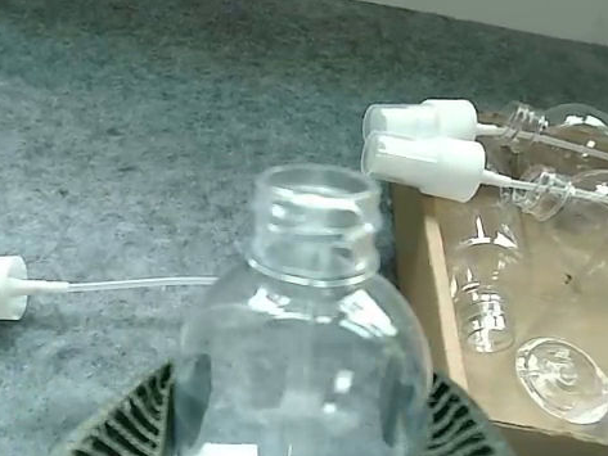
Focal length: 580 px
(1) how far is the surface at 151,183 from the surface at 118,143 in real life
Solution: Looks like 3.2 centimetres.
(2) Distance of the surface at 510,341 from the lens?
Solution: Maybe 21.6 centimetres.
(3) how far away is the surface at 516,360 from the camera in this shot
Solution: I'd estimate 23.5 centimetres.
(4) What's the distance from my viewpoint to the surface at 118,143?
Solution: Estimated at 28.4 centimetres.
